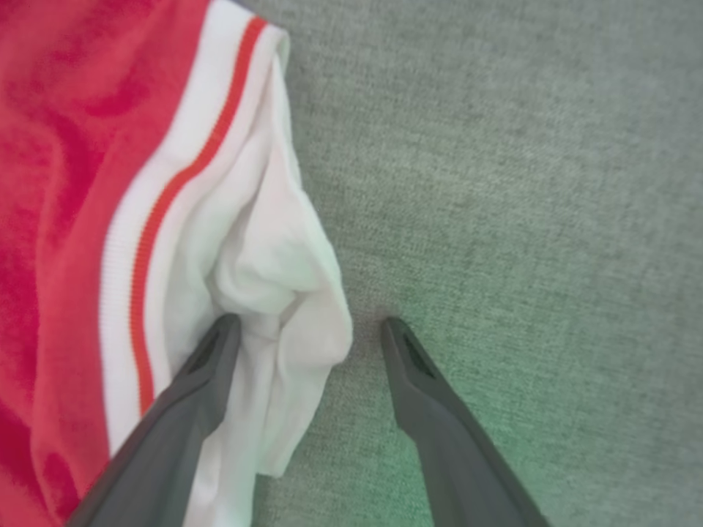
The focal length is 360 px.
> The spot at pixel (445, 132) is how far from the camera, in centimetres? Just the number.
9.0
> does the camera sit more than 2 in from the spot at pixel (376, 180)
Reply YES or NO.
YES.
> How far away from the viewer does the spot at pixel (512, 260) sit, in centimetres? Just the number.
9.5
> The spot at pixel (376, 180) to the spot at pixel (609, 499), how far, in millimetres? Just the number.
107
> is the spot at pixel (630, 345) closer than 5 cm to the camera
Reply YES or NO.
NO.
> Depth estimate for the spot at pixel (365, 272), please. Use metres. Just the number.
0.091
